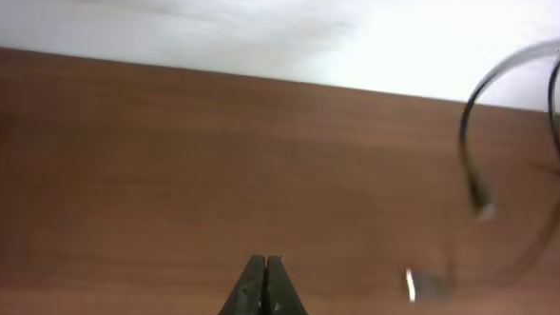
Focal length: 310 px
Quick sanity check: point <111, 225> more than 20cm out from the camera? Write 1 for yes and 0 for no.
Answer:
1
